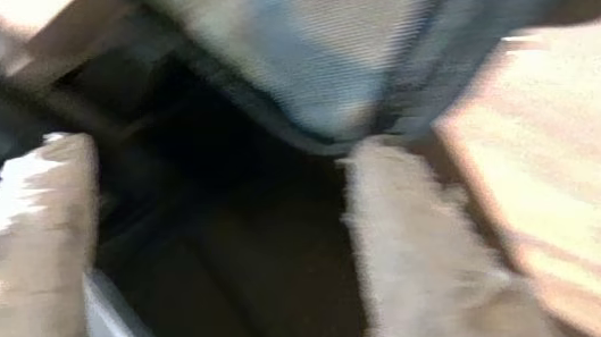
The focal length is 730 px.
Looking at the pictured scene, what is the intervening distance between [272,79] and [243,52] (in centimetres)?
1.6

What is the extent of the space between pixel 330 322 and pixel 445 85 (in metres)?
0.18

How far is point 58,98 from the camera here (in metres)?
0.41

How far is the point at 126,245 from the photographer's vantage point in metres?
0.32

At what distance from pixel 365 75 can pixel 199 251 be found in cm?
12.8

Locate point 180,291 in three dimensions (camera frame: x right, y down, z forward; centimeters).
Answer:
(-5.6, 5.6, 33.1)

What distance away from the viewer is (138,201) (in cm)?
34.6

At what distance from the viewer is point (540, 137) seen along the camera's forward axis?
0.44 metres

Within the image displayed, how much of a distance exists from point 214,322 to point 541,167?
0.712 ft

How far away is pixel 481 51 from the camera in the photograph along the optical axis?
0.24 meters

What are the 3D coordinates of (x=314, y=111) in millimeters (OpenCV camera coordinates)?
(4, -21, 288)

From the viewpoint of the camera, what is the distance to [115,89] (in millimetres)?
421

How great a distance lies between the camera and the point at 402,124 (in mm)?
266

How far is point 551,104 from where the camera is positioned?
0.42 metres

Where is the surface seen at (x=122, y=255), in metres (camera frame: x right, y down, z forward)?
(-0.081, 0.039, 0.321)

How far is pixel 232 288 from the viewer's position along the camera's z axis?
0.35 meters
